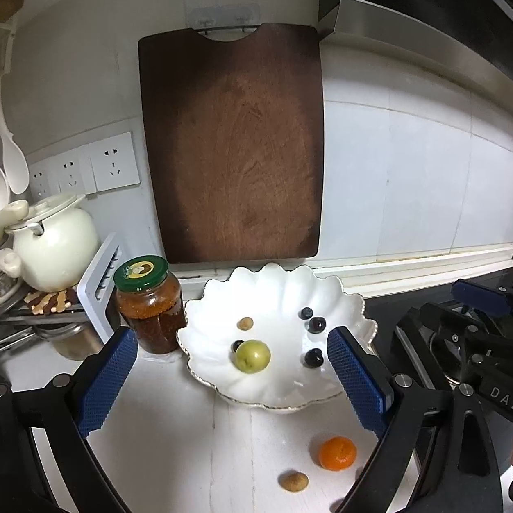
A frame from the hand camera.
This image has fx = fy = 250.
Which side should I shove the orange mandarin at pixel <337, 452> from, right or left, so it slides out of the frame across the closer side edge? left
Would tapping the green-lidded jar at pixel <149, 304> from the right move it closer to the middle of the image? no
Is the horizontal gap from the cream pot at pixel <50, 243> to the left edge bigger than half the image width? no
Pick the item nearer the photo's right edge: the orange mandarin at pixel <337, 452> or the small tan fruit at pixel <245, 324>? the orange mandarin
